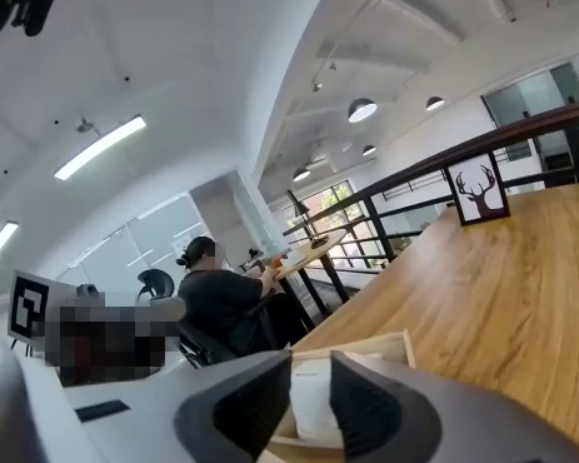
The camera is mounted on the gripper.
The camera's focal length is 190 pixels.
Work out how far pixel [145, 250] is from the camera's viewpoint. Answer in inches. I'd say 105.3 inches.
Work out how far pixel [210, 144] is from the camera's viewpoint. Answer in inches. I'd say 123.6 inches.
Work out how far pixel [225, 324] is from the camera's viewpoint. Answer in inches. I'd say 35.3 inches.
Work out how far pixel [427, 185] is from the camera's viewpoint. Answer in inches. I'd say 202.2 inches.
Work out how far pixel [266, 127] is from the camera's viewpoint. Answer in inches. I'd say 85.6 inches.
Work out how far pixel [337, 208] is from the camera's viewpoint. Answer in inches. I'd say 69.4 inches.
